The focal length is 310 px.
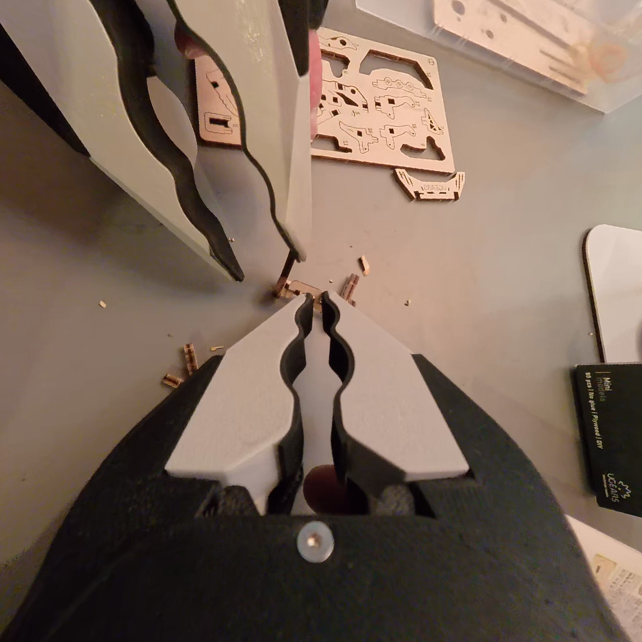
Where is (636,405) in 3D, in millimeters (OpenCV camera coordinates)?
(194, 53, 194)

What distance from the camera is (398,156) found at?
20.5 centimetres

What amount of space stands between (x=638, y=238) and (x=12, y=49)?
414 millimetres

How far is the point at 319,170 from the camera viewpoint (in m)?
0.19

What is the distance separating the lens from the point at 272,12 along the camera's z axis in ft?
0.27

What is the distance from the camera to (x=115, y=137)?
0.321ft

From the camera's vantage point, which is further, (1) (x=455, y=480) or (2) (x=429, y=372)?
(2) (x=429, y=372)

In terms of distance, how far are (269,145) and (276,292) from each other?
2.85 inches

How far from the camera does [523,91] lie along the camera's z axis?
0.876ft

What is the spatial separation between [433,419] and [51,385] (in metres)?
0.15

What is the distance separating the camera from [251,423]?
7.3cm

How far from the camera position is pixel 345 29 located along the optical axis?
8.39 inches

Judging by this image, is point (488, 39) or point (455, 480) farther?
point (488, 39)

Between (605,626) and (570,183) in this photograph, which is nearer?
(605,626)

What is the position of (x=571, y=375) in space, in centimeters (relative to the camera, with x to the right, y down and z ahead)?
(18.3, 4.1, 22.9)

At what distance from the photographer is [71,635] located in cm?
3.9

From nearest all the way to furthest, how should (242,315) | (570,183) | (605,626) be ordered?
(605,626)
(242,315)
(570,183)

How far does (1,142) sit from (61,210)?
0.04 metres

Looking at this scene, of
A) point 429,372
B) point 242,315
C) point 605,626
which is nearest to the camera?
point 605,626

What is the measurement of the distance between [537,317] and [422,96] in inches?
6.96

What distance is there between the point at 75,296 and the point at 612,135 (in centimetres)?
44.8

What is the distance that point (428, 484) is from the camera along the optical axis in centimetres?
6.1

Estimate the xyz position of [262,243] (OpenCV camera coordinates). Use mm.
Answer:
(-32, -41, 168)
